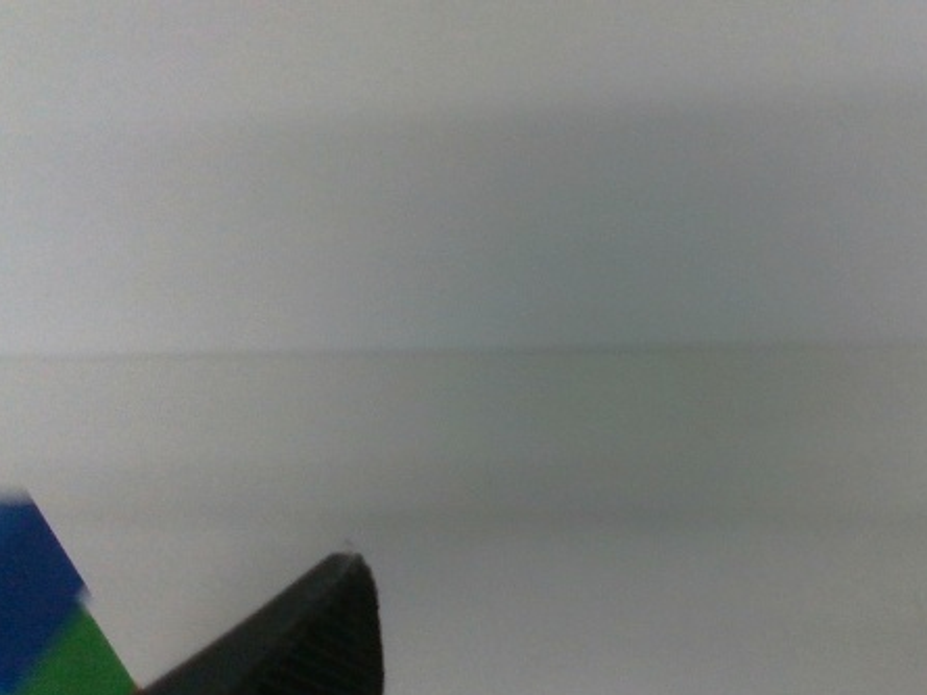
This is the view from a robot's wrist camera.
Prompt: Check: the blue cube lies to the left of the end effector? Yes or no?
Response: Yes

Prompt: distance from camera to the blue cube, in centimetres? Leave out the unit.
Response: 32

